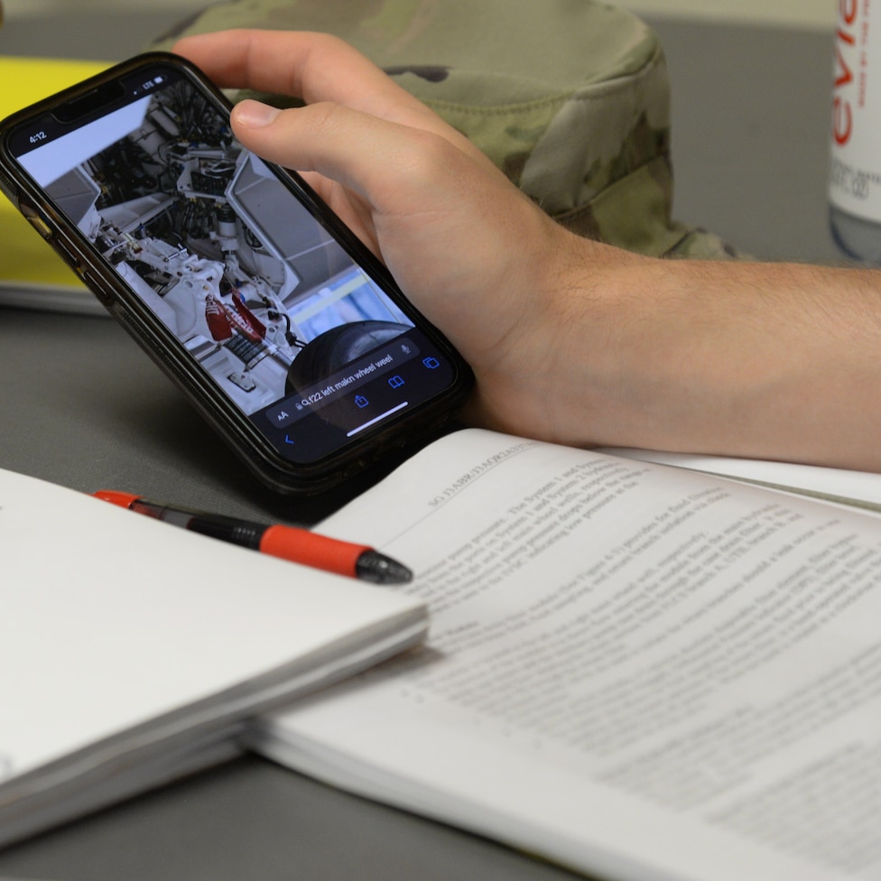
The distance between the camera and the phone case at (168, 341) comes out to 54.7 centimeters.
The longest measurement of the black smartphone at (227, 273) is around 16.1 centimeters.
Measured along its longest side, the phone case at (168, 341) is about 15.9 centimeters.
